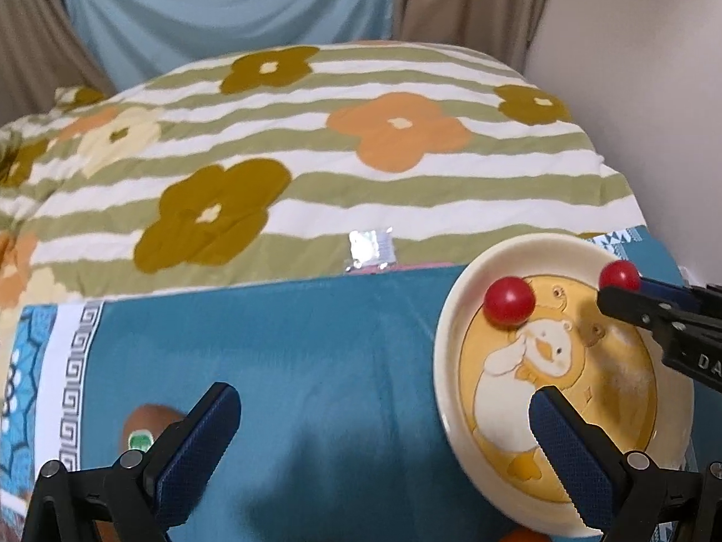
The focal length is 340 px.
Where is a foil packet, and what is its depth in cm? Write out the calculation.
Location: (371, 245)
Endpoints: (350, 252), (394, 248)
Apparent size = √((394 - 350)² + (252 - 248)²) = 44 px
Physical size ≈ 6.3 cm
Depth = focal length × physical size / apparent size = 340 × 6.3 / 44 = 48.7 cm
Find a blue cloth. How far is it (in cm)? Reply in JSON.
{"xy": [305, 349], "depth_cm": 21.0}
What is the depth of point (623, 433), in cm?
17.8
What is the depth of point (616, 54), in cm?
62.8
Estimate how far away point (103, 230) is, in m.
0.490
